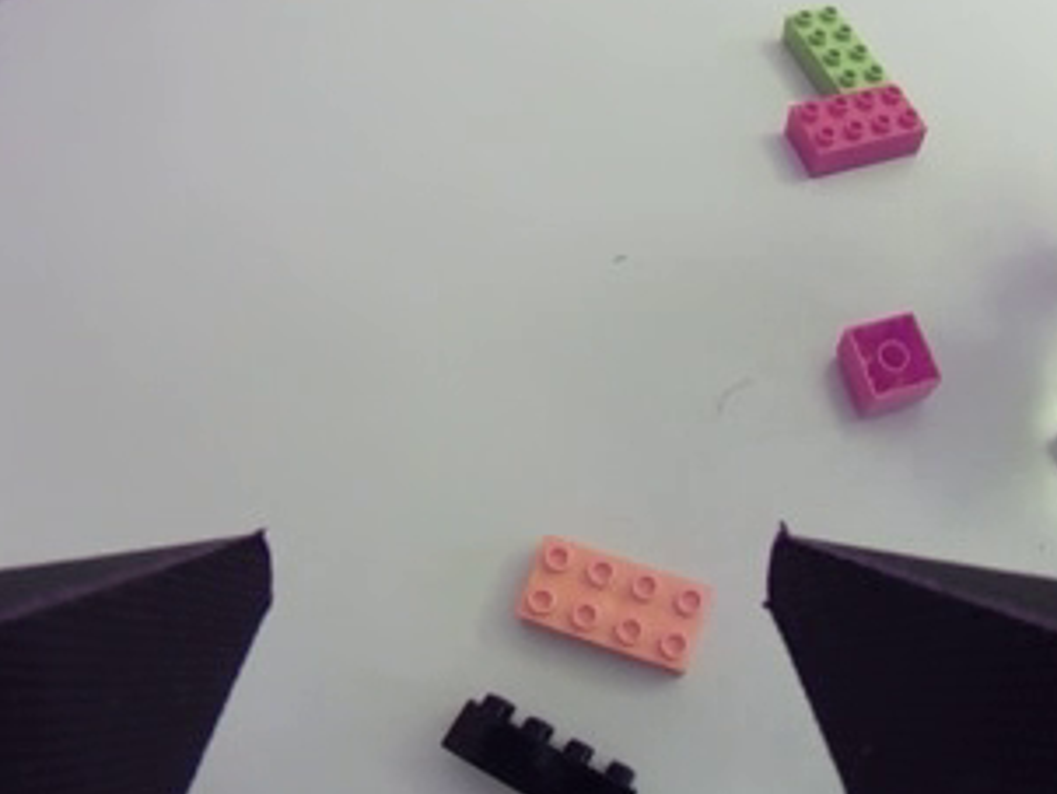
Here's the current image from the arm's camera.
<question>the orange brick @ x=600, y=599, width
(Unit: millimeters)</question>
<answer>30mm</answer>
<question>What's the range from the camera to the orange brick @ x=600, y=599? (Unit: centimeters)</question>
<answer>26cm</answer>
